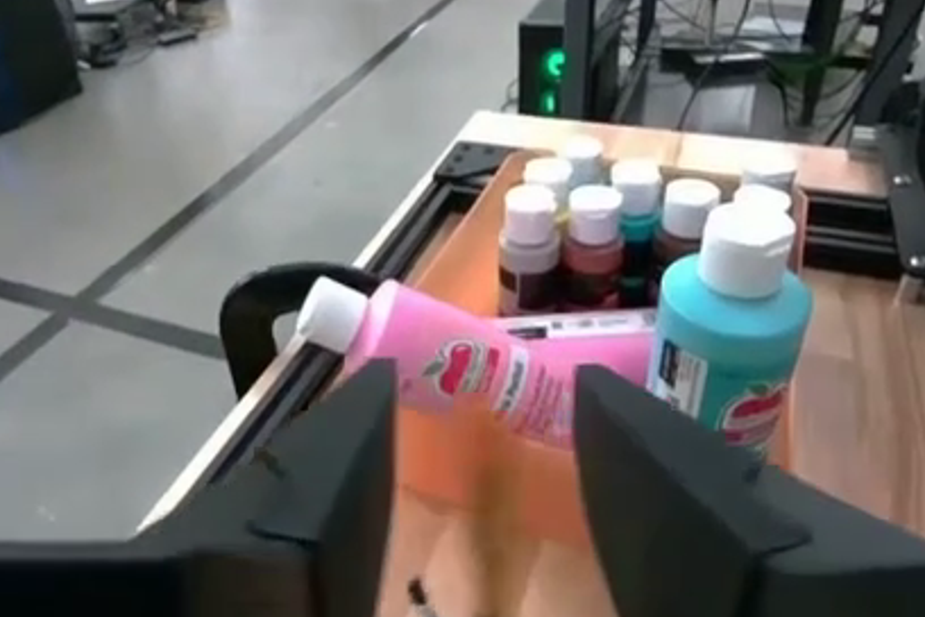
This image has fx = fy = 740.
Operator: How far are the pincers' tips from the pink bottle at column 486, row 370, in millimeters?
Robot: About 205 millimeters.
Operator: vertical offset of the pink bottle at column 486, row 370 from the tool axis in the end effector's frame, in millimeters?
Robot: The gripper's vertical error to the pink bottle at column 486, row 370, expressed in its own frame, is 88 millimeters down.
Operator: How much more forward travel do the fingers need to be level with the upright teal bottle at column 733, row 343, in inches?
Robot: 4.9 inches in the pointing direction.
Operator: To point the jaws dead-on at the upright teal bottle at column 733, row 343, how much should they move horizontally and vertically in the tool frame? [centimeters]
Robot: Move the gripper 9.2 centimeters right and 4.7 centimeters down.
